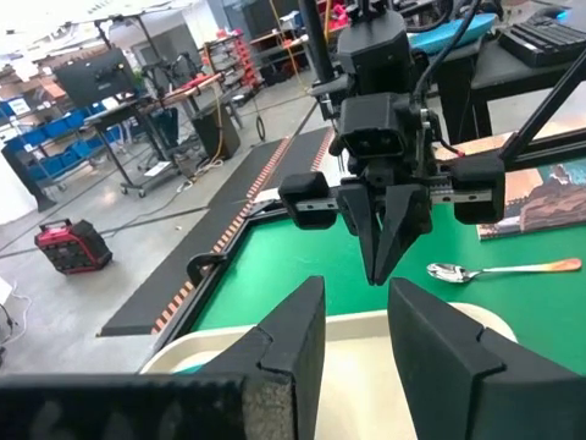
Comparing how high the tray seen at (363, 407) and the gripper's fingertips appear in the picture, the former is lower.
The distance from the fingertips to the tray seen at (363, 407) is 40.6cm.
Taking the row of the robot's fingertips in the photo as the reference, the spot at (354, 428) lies below it.
